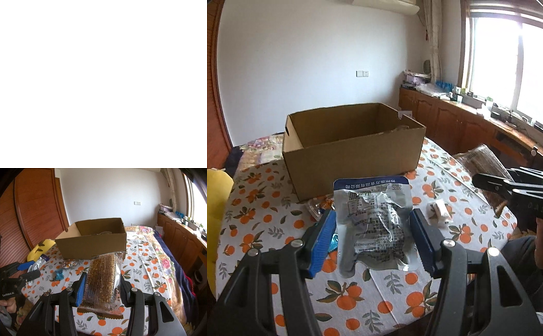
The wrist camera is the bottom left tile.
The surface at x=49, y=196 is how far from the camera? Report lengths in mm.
726 millimetres.
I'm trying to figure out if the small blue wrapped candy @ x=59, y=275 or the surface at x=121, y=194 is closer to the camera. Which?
The small blue wrapped candy @ x=59, y=275.
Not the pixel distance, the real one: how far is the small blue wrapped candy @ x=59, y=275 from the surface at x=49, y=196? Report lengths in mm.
1150 millimetres.
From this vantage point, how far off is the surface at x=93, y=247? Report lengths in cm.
30.6 centimetres.
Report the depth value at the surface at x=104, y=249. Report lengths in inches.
12.2 inches.
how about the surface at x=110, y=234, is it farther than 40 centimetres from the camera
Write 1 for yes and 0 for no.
0
